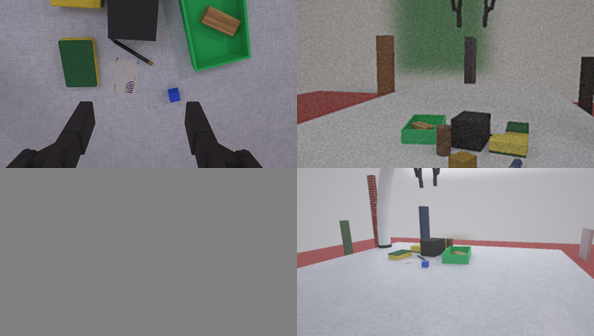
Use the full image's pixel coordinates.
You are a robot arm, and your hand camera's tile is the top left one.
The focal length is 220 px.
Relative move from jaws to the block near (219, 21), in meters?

0.146 right / 0.004 up / 0.311 forward

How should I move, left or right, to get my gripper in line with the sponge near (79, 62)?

left

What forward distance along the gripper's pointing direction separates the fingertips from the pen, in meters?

0.326

